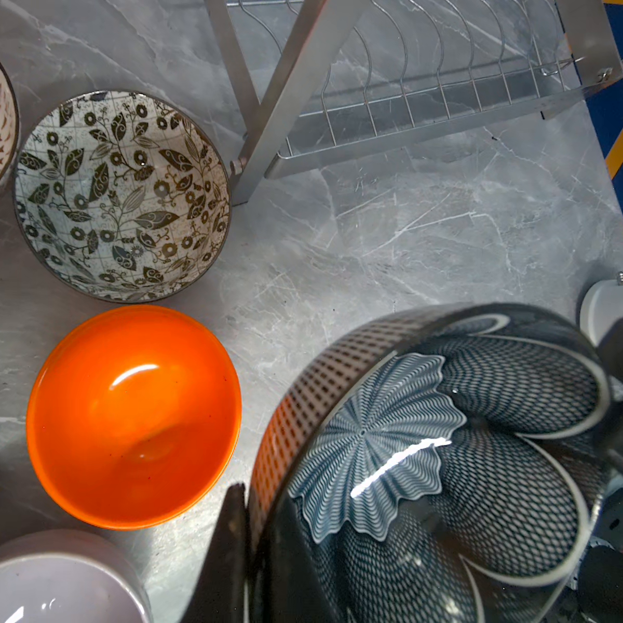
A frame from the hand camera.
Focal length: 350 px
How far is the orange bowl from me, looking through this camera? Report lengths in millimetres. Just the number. 227
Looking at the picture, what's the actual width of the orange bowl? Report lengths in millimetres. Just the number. 110
